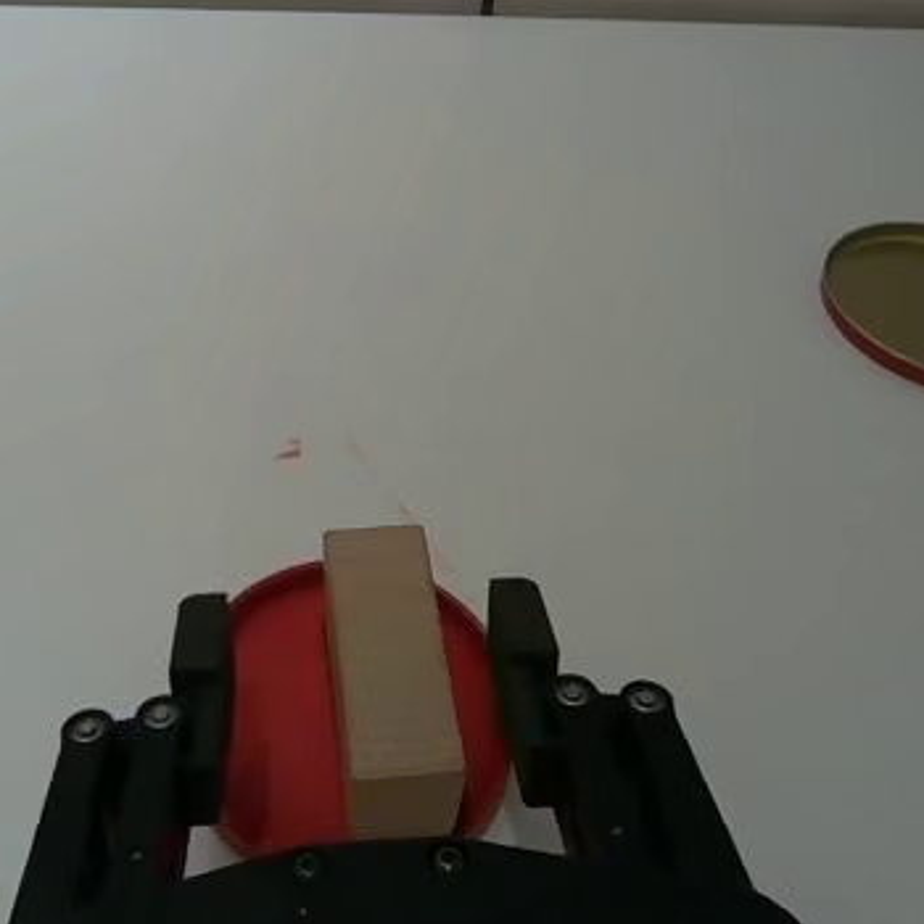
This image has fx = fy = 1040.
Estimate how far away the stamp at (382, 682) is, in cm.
15.5
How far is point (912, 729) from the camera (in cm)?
20.9
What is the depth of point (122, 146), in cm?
31.6
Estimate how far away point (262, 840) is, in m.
0.170
